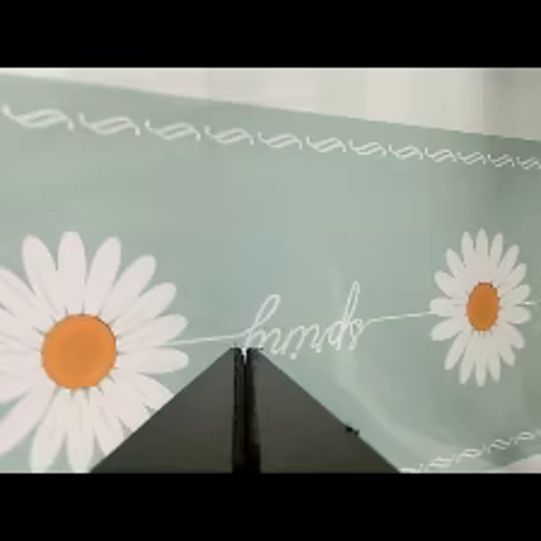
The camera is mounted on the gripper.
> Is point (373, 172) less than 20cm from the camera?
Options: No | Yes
No
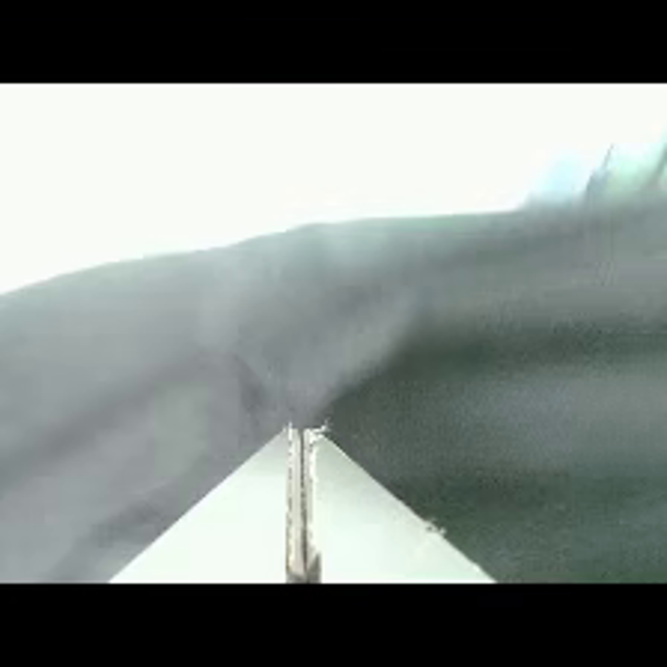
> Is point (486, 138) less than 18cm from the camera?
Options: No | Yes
No
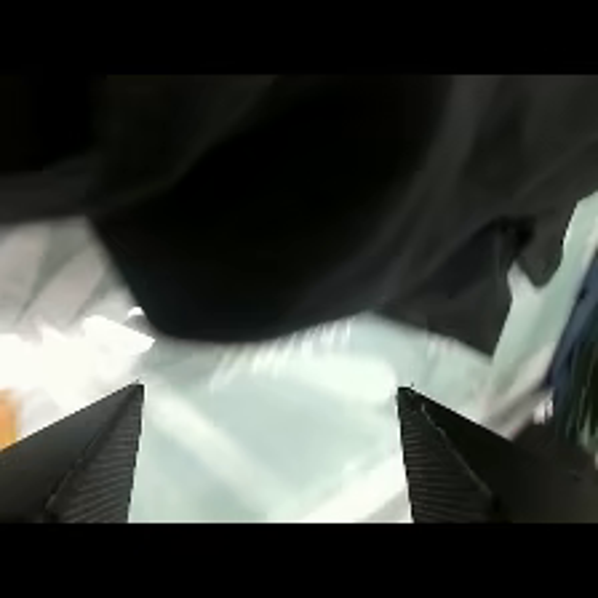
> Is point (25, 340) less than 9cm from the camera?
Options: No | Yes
No
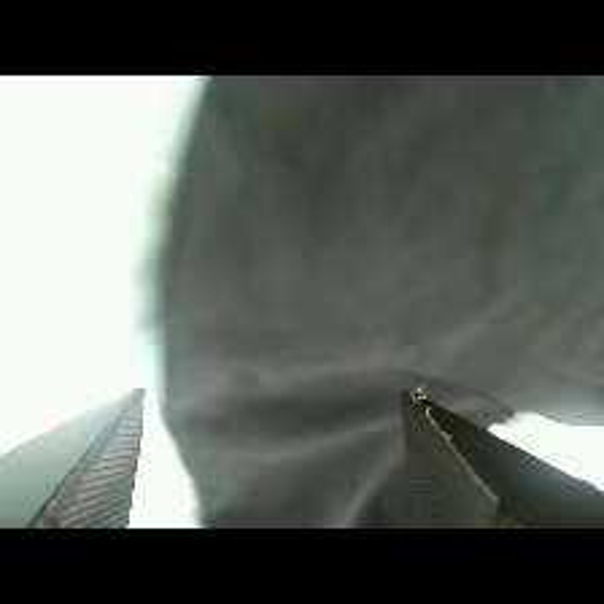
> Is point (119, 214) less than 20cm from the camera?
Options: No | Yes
Yes
